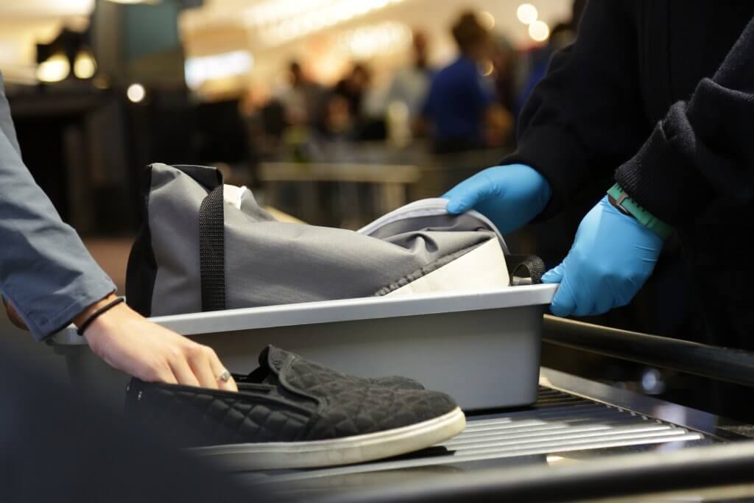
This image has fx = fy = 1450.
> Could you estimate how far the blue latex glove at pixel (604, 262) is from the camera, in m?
Roughly 1.5 meters
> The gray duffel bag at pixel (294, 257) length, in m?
Roughly 0.4 meters
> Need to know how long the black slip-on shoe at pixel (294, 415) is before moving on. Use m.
Roughly 0.3 meters
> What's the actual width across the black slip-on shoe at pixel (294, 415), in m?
Roughly 0.1 meters
